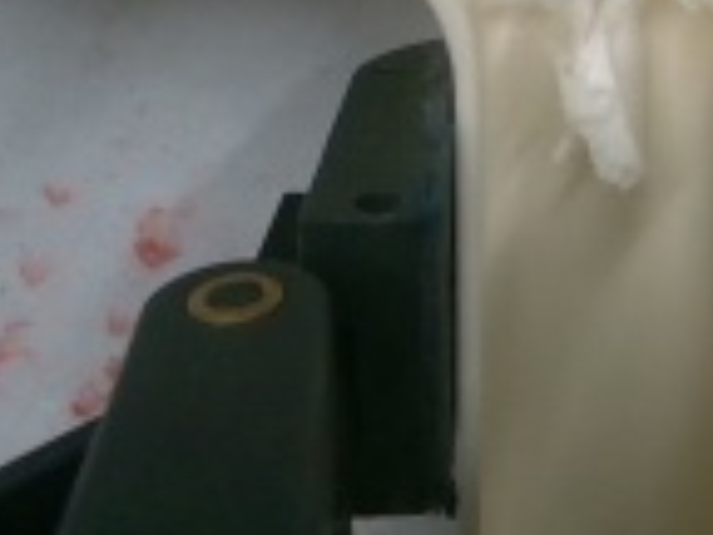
Q1. What's the distance from my viewpoint to the spot at <324, 314>?
A1. 0.068 m

Q2. What's the distance from my viewpoint to the spot at <581, 151>?
A2. 0.090 m

Q3. What's the distance from my viewpoint to the spot at <448, 324>?
A3. 0.079 m

Q4. What's the distance from my viewpoint to the spot at <462, 225>?
A4. 0.085 m

Q5. What's the distance from my viewpoint to the spot at <334, 349>?
A5. 0.070 m

Q6. What's the distance from my viewpoint to the spot at <542, 61>?
A6. 0.090 m

Q7. Where along the depth axis is the spot at <467, 319>, counting from the camera?
A7. 0.085 m

Q8. Estimate the true distance between the spot at <334, 349> and the spot at <467, 319>.
A8. 0.018 m

